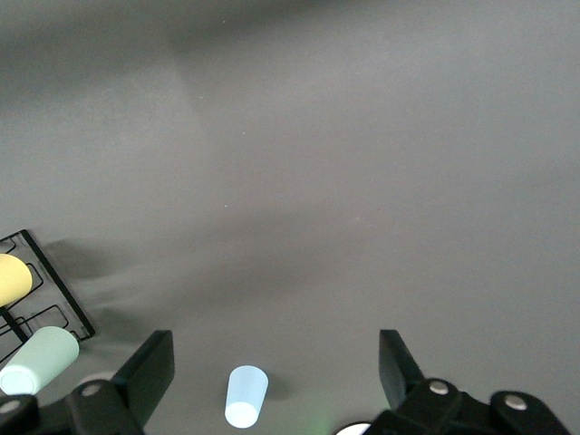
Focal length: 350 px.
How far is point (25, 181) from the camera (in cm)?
57.1
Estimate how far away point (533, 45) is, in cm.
49.4
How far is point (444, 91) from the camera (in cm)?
51.5
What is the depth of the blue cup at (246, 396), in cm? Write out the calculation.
True span ≈ 6.7 cm
Edges: (227, 392), (263, 401)
Span in pixels = √((263 - 227)² + (401 - 392)²) = 37 px
Distance = focal length × true span / span in pixels = 350 × 6.7 / 37 = 63.4 cm
